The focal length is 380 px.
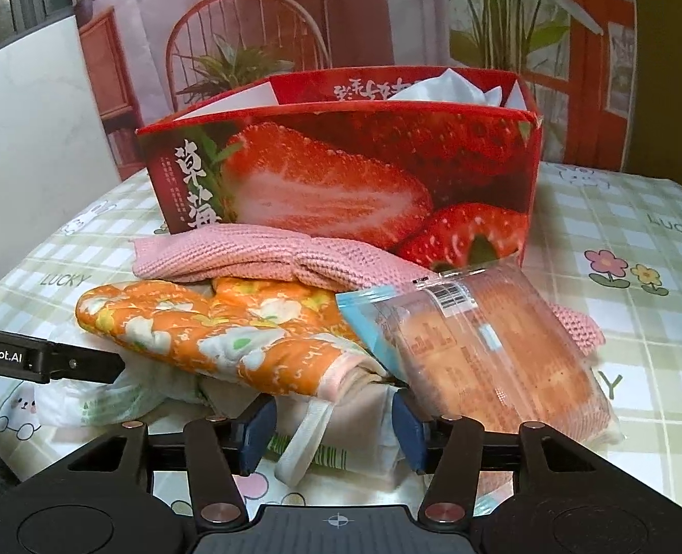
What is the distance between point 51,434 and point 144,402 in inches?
3.90

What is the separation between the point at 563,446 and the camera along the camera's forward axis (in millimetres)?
70

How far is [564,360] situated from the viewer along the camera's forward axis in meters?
0.15

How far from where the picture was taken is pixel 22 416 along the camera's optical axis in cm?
20.3

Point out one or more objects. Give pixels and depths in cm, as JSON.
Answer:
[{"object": "wrapped bread", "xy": [495, 358], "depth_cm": 15.2}, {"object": "strawberry box", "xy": [352, 170], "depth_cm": 23.6}, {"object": "orange floral mitt", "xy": [229, 338], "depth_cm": 14.8}]

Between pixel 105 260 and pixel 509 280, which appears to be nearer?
pixel 509 280

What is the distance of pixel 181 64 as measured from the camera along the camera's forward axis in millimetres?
716

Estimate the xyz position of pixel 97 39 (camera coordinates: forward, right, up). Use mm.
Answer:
(723, -650, 671)

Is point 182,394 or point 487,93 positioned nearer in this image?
point 182,394

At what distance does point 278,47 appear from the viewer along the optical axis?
62.4 cm

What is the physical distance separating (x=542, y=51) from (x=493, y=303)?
1.692ft

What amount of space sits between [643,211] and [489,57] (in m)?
0.33

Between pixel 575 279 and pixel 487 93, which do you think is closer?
pixel 575 279

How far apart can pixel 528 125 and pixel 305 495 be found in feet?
0.71

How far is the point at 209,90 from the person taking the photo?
2.420ft

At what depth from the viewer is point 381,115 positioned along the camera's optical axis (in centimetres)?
20.5

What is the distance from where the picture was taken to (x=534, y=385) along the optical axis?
5.59 inches

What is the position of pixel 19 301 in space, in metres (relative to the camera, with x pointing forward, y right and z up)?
(0.343, -0.395, -0.019)
